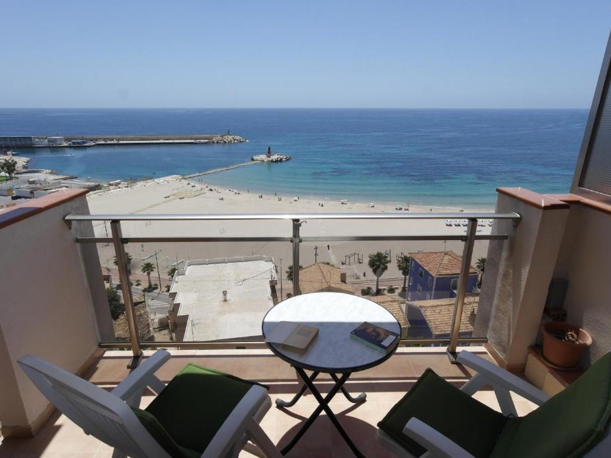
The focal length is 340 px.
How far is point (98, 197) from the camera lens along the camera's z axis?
28.8 metres

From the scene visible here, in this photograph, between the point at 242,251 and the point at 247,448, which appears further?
the point at 242,251

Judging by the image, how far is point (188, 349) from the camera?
2640 millimetres

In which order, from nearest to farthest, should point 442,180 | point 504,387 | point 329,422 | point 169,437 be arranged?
1. point 169,437
2. point 504,387
3. point 329,422
4. point 442,180

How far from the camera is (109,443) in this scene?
1.18m

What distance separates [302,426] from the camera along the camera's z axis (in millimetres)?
1875

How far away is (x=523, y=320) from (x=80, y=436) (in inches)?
114

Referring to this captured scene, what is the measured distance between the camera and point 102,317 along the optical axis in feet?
8.43

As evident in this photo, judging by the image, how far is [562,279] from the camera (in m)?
2.37

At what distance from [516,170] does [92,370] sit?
4328 cm

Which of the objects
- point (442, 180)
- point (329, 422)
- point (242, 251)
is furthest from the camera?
point (442, 180)

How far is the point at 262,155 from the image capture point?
50231 mm

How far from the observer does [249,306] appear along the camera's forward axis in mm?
2493

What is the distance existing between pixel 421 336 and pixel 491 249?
2.83 feet

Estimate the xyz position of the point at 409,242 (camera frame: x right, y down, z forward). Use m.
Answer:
(0.74, 0.10, 2.39)

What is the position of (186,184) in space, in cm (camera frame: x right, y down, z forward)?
(-1184, -449, 3364)

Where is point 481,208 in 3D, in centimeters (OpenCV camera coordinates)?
(1352, -154, 2555)

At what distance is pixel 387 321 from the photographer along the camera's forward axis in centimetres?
174

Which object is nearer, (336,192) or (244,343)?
(244,343)

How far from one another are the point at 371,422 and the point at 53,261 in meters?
2.20

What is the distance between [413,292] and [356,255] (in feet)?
2.79

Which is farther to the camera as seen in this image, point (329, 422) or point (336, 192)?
point (336, 192)

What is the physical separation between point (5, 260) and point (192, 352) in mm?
1375
